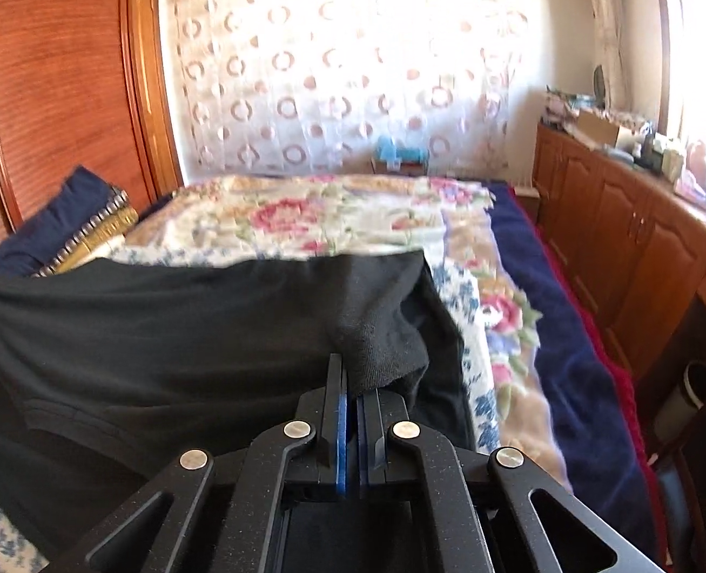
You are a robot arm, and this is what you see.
Q1. Tell me the distance between point (466, 332) and point (304, 153). (Unit: m) Leave out the unit.
A1. 1.87

Q2. Can you see whether point (402, 58) or point (466, 332) is farther from the camera?
A2. point (402, 58)

Q3. Could you estimate how far point (227, 143) is from the camera (m)? Leave out the unit.
A3. 1.89

Q4. please estimate depth for point (557, 181)
(Unit: m) Leave out the unit.
A4. 1.48

Q5. Which has more distance from the camera: point (562, 100) or point (564, 295)?
A5. point (562, 100)

